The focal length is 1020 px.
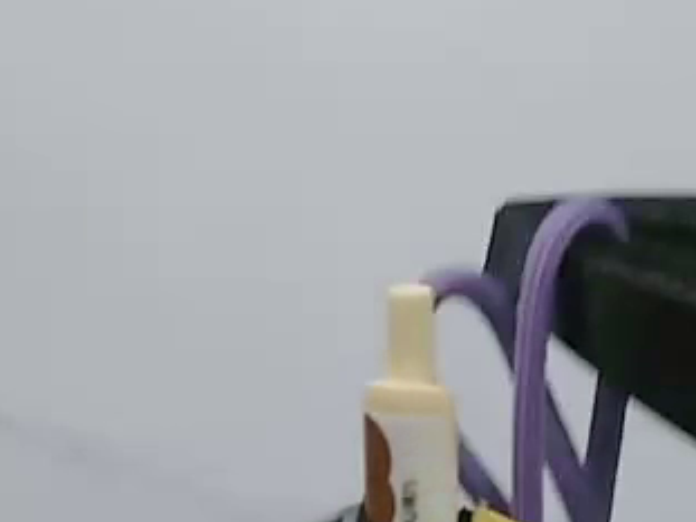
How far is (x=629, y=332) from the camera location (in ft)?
0.528

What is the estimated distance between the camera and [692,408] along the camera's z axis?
0.501 ft

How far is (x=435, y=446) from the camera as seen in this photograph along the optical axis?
126 mm

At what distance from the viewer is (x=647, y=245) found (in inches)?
6.86
